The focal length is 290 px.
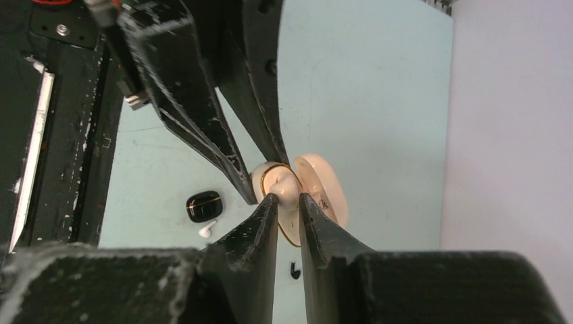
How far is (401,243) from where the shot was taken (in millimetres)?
648

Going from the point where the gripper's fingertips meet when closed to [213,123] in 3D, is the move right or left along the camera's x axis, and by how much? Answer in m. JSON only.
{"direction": "left", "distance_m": 0.036}

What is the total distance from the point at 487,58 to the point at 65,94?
0.824m

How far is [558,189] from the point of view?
1.704 feet

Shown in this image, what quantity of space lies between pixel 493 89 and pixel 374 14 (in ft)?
1.037

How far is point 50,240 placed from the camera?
37.4 cm

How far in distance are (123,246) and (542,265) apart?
2.330ft

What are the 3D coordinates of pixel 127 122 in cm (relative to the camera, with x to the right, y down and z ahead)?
(-23.4, -5.8, 41.9)

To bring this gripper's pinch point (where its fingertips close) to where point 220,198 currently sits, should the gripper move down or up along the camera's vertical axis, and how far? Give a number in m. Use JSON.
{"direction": "down", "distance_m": 0.040}

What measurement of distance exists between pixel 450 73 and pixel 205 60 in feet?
2.524

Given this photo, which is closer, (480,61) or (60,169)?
(60,169)

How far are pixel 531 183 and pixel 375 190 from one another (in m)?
0.293

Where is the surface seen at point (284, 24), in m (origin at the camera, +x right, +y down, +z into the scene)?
(-0.009, -0.255, 0.537)

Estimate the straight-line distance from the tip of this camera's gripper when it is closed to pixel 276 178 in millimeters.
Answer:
16

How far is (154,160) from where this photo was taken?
434 millimetres

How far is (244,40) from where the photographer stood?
0.413 ft

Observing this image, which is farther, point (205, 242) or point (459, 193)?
point (459, 193)

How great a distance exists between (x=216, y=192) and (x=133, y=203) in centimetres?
11.9

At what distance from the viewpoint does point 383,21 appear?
2.120 ft

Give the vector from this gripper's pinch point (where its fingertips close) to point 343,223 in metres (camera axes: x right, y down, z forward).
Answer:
(0.032, 0.017, 0.017)

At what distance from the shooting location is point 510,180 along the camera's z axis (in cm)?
59.1

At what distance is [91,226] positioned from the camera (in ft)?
1.305

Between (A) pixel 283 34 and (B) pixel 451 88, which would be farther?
(B) pixel 451 88

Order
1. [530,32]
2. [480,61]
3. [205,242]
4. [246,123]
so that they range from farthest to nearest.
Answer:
1. [480,61]
2. [530,32]
3. [205,242]
4. [246,123]

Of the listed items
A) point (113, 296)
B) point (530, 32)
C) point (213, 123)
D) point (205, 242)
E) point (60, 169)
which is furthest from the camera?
point (530, 32)

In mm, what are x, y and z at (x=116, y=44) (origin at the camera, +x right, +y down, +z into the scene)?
(-76, -52, 127)

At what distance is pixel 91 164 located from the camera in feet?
1.312
